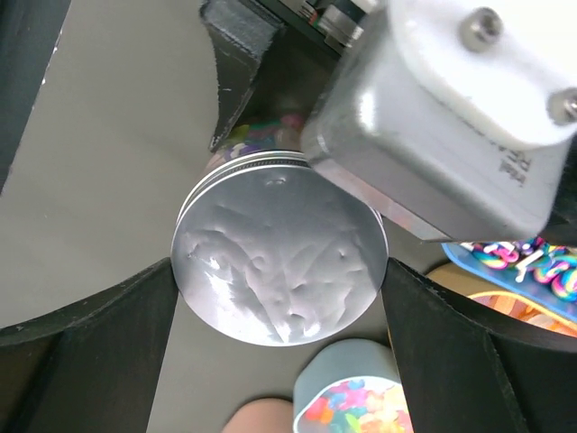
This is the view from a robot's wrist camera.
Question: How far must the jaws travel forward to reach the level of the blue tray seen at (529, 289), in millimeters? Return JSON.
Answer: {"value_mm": 30}

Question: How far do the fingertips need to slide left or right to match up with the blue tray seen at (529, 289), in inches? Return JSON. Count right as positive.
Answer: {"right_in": 6.3}

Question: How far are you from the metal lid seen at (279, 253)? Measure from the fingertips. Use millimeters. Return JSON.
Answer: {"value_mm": 17}

